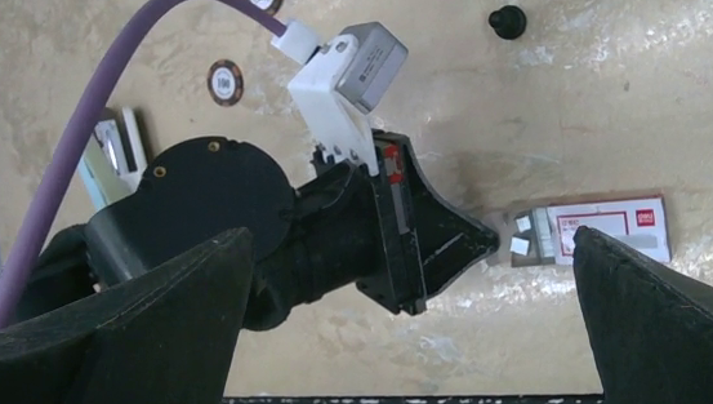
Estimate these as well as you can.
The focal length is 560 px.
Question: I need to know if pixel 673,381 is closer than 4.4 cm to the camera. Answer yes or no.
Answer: no

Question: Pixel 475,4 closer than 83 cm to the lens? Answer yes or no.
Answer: yes

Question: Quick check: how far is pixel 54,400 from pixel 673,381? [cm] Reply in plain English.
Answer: It's about 8.9 cm.

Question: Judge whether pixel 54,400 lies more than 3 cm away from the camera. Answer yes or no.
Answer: yes

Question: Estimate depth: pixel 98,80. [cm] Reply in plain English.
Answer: It's 21.1 cm away.

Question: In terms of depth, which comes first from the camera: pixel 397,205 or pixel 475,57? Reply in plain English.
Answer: pixel 397,205

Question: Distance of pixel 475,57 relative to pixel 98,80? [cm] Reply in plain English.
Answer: It comes to 23.4 cm.

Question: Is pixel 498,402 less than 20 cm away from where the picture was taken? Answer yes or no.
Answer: no

